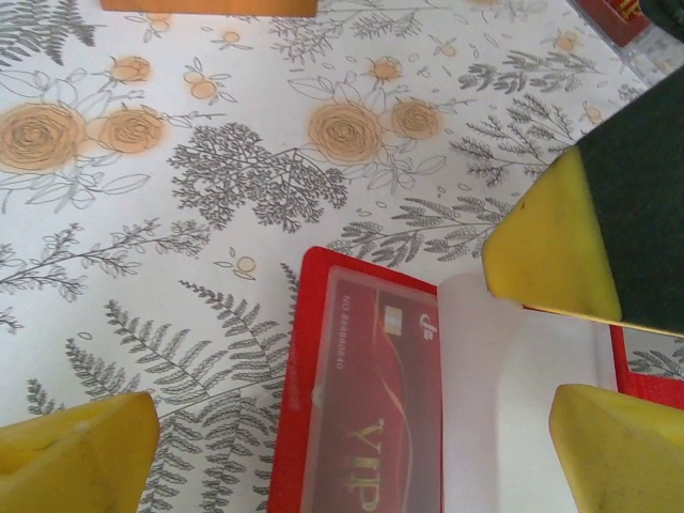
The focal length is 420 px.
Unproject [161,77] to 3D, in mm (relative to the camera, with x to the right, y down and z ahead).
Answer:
(-97, -95, 217)

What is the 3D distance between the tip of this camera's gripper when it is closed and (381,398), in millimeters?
59

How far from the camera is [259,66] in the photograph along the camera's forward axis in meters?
0.231

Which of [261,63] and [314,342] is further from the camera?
[261,63]

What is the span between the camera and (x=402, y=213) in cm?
20.8

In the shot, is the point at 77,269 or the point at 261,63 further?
the point at 261,63

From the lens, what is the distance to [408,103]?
237 mm

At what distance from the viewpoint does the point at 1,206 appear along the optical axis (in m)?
0.177

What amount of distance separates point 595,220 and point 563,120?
0.209 m

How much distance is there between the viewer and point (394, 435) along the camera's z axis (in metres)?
0.148

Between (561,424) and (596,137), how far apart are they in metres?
0.061

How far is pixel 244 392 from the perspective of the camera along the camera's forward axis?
16.3 centimetres

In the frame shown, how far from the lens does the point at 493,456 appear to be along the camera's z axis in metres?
0.163

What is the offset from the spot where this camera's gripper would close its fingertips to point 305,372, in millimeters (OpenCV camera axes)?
(-16, 5, 47)

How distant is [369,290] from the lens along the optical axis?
16.3 cm

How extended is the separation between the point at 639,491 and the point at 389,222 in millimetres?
150

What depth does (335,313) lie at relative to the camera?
0.153m

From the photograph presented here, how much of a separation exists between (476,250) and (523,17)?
19.2 cm

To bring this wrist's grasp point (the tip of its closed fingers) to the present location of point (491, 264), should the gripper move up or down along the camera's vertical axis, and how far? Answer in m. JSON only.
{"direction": "up", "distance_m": 0.032}

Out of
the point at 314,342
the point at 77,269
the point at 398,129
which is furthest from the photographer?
the point at 398,129

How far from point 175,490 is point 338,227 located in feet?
0.408

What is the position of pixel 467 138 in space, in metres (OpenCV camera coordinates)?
(0.069, -0.067, 0.234)

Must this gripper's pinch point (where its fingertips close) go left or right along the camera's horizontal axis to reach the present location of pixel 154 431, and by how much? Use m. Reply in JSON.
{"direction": "left", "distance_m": 0.045}

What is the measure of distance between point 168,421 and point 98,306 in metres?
0.055

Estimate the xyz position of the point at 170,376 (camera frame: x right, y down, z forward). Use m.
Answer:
(-0.068, 0.047, 0.161)

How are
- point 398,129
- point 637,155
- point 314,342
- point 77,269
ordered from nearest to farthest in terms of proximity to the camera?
point 637,155 < point 314,342 < point 77,269 < point 398,129

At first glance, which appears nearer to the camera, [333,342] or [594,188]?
[594,188]
